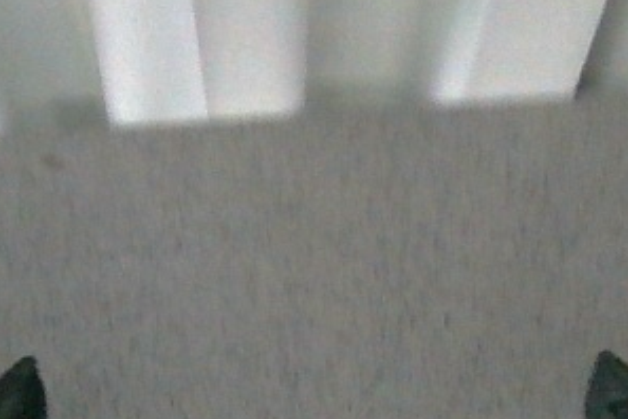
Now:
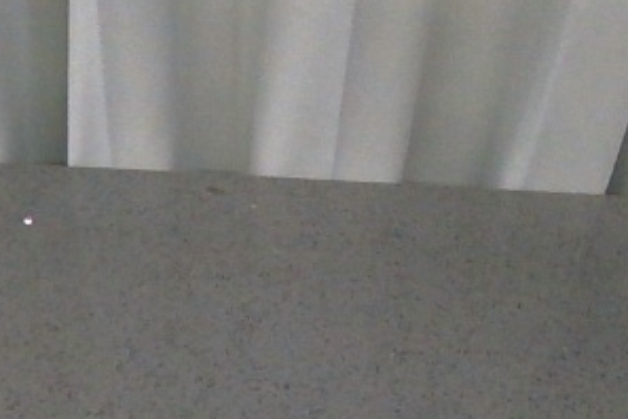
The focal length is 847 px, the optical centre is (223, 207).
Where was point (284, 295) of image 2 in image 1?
[135, 341]
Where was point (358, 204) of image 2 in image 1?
[244, 156]
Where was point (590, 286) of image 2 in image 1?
[547, 271]
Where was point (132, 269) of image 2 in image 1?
out of view
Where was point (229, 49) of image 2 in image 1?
out of view
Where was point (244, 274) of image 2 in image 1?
[84, 310]
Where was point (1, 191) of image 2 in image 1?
out of view
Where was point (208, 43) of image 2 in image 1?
out of view
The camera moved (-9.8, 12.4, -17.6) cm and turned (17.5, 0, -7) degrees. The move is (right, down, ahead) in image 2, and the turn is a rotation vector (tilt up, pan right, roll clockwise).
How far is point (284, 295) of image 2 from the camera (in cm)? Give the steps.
Match in image 1: (135, 341)
Lens distortion: small
Corrected for the turn = (135, 341) rotated by (-17.5, 0, 7) degrees = (92, 615)
Disparity in y = 615 - 295 = 320 px
Pixels from centre = 615 - 207 = 408 px
Depth = (focal length * move down - pixels from centre * move ahead) / disparity = (847 * 12.4 - 408 * (-17.6)) / 320 = (10502.8 - (-7180.8)) / 320 = 17683.6 / 320 = 55.3 cm
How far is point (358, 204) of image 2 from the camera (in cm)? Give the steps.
Match in image 1: (244, 156)
Lens distortion: small
Corrected for the turn = (244, 156) rotated by (-17.5, 0, 7) degrees = (235, 421)
Disparity in y = 421 - 204 = 217 px
Pixels from centre = 421 - 207 = 214 px
Depth = (focal length * move down - pixels from centre * move ahead) / disparity = (847 * 12.4 - 214 * (-17.6)) / 217 = (10502.8 - (-3766.4)) / 217 = 14269.2 / 217 = 65.8 cm
